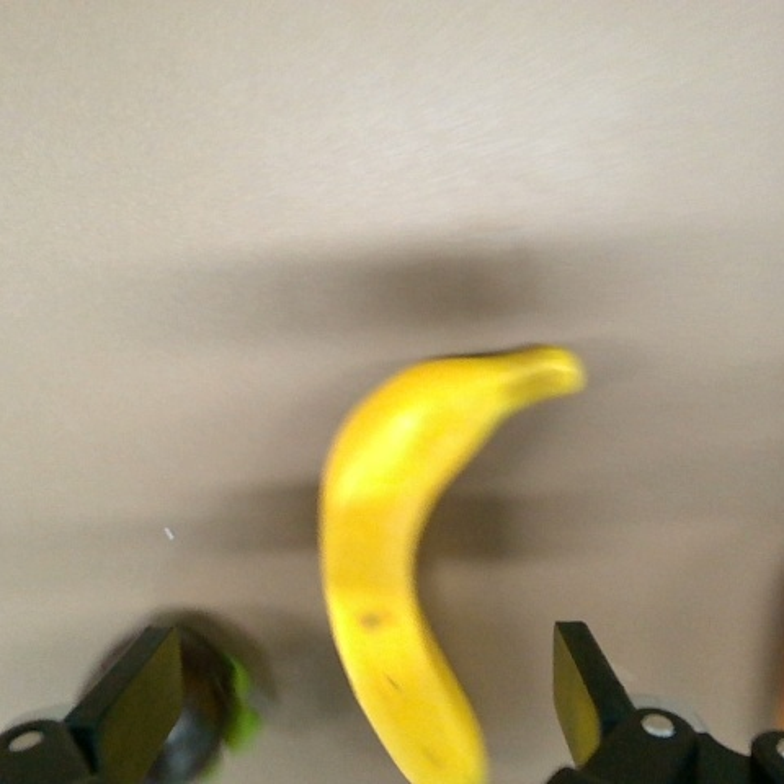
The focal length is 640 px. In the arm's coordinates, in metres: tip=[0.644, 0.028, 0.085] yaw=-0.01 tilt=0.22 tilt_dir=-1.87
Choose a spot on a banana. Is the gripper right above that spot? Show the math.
Banana: at (381, 523)
Spot straight below the gripper: (388, 541)
Gap right in the image: about -0.002 m
Gap up in the image: about 0.007 m
Image right, in the arm's axes = (cos(yaw), sin(yaw)) = (cos(-0.01), sin(-0.01)) = (1.000, -0.010)
Image up, in the arm's axes = (-sin(yaw), cos(yaw)) = (0.010, 1.000)
Move = gap right * image right + gap up * image up = -0.002 * (1.000, -0.010) + 0.007 * (0.010, 1.000) = (-0.002, 0.007) m
New position = tip + move = (0.644, 0.028) + (-0.002, 0.007) = (0.642, 0.035) m
Distance to move = sqrt((-0.002)^2 + 0.007^2) = 0.007 m
Lined up (within 0.02 m)? 0.007 < 0.02, so yes
